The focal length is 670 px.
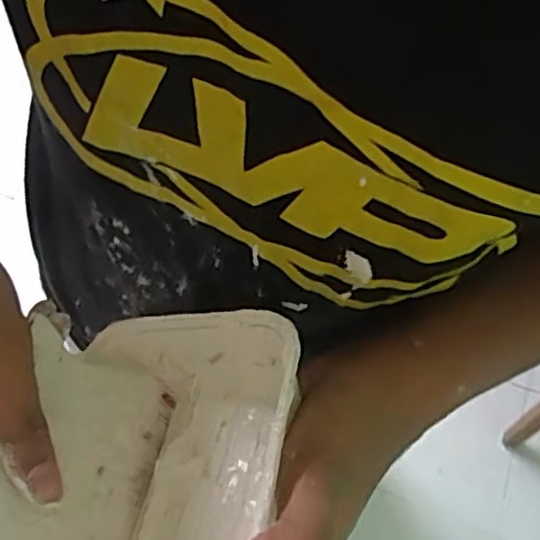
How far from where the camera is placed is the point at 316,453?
258 millimetres

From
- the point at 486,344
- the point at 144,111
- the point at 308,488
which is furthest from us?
the point at 486,344

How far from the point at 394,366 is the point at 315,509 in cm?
7.8

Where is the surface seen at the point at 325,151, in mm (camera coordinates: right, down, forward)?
(19, -43, 244)

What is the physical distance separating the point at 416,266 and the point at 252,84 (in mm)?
94

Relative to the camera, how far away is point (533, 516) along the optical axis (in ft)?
4.634

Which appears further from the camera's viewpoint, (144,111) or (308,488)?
(144,111)

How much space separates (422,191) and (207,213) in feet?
0.324

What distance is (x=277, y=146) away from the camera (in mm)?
254

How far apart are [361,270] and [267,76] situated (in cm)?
9.1

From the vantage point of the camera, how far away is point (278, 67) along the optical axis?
0.755ft

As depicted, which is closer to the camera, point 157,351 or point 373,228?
point 373,228

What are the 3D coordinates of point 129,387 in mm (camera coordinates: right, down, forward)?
(-67, 56, 314)

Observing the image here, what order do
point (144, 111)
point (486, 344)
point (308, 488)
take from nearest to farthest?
point (308, 488)
point (144, 111)
point (486, 344)

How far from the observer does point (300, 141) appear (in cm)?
24.7

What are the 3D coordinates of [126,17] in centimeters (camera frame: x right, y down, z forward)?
(-5.3, -9.3, 23.9)

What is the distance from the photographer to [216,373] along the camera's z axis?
0.325 meters

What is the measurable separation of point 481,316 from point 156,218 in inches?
5.85

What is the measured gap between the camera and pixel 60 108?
284 millimetres

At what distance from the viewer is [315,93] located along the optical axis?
0.750 ft

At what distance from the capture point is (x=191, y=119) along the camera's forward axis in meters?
0.265
